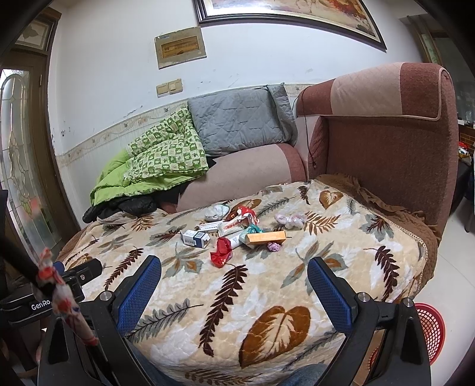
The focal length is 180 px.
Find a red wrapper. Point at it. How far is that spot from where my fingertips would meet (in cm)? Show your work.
Where the fingertips would meet: at (236, 255), depth ≈ 12.9 cm
Red wrapper: at (223, 254), depth ≈ 47.5 cm
Forward = object depth − fingertip depth = 47.5 − 12.9 = 34.6 cm
Right of the fingertips ≈ -3.1 cm
Down from the fingertips ≈ 9.3 cm
Distance = √(forward² + right² + down²) = √(34.6² + (-3.1)² + 9.3²) = 36.0 cm
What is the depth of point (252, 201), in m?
0.804
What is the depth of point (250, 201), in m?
0.809
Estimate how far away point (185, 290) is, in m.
0.384
